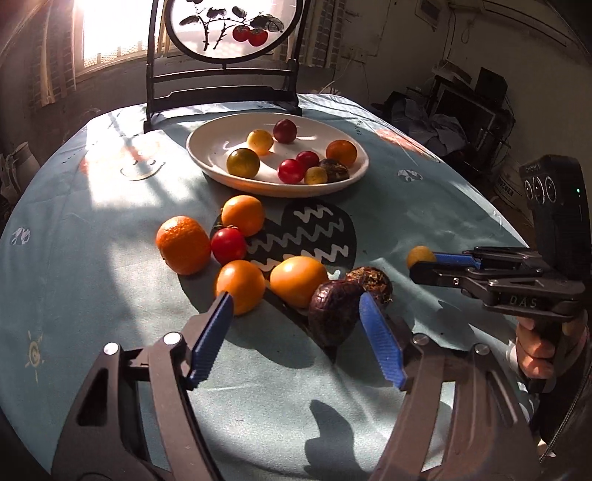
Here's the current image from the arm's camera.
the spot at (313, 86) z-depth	1057 mm
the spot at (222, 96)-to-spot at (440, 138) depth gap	466 mm
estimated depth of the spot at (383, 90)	1199 mm
